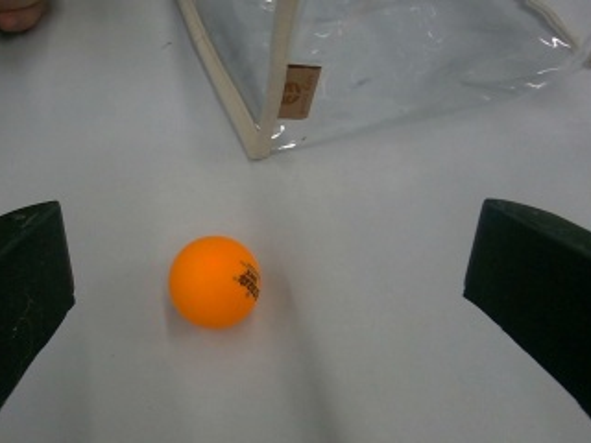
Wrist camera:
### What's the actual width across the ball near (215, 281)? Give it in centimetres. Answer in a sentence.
In reality, the ball near (215, 281) is 3.8 cm wide.

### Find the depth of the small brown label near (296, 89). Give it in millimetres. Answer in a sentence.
Relative to the camera, the small brown label near (296, 89) sits at a depth of 202 mm.

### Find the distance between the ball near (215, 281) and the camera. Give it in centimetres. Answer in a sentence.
The camera is separated from the ball near (215, 281) by 16.0 cm.

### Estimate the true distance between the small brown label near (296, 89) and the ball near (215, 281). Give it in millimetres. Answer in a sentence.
Between the small brown label near (296, 89) and the ball near (215, 281), the distance is 107 mm.

